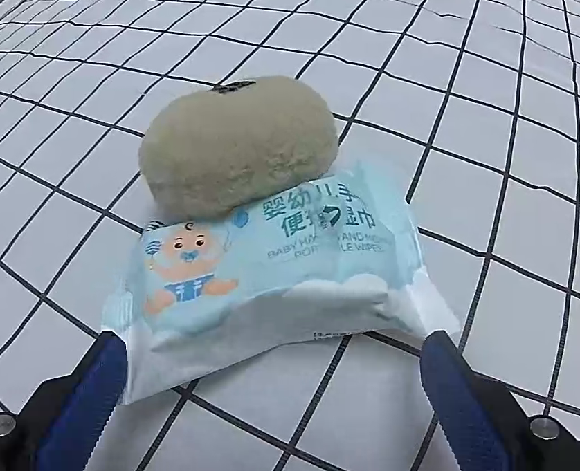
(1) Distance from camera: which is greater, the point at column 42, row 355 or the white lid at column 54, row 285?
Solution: No white lid visible
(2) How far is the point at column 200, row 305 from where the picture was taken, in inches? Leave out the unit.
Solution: 4.6
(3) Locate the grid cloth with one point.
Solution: column 514, row 151
